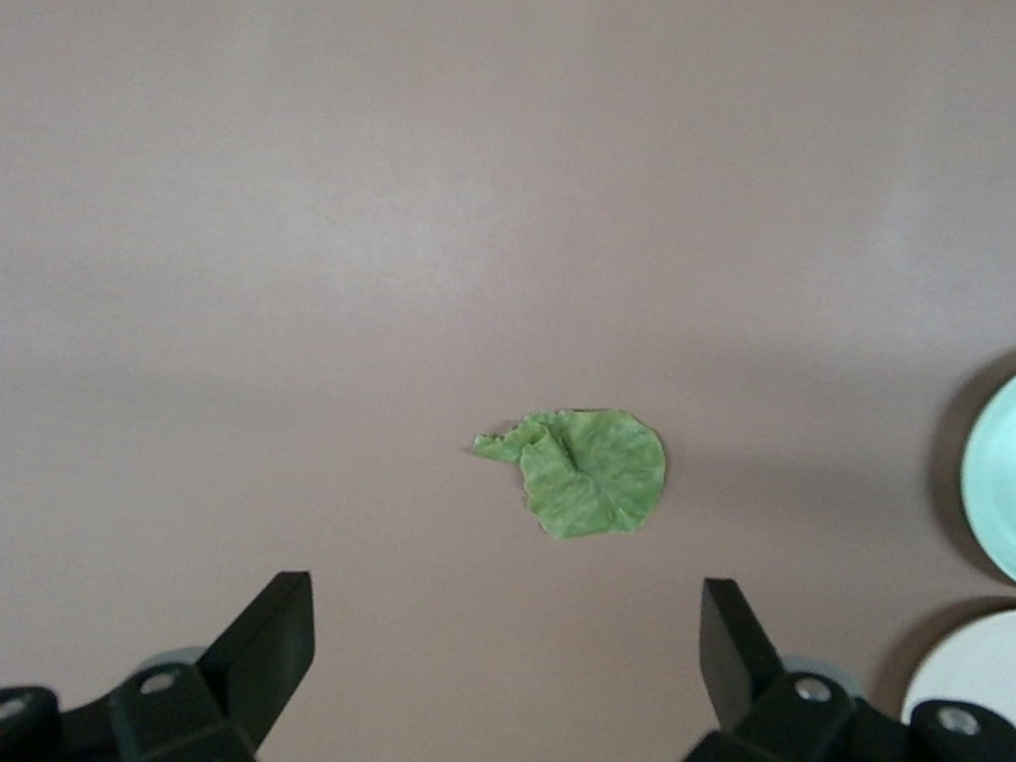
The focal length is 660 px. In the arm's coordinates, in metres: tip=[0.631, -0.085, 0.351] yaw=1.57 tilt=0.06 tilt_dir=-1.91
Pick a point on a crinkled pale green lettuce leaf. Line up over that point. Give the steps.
Crinkled pale green lettuce leaf: pixel (591, 465)
Where the gripper would land: (564, 408)
Gap right in the picture ≈ 0.021 m
Gap up in the picture ≈ -0.044 m
Picture right, in the arm's axes = (cos(yaw), sin(yaw)) = (cos(1.57), sin(1.57)) = (0.001, 1.000)
Picture up, in the arm's axes = (-sin(yaw), cos(yaw)) = (-1.000, 0.001)
Move = gap right × picture right + gap up × picture up = 0.021 × (0.001, 1.000) + (-0.044) × (-1.000, 0.001) = (0.044, 0.021) m
Target = tip + move = (0.631, -0.085) + (0.044, 0.021) = (0.675, -0.064) m
Length of the move = √(0.044² + 0.021²) = 0.049 m
Lined up before the move (within 0.02 m)? 0.049 ≥ 0.02, so no
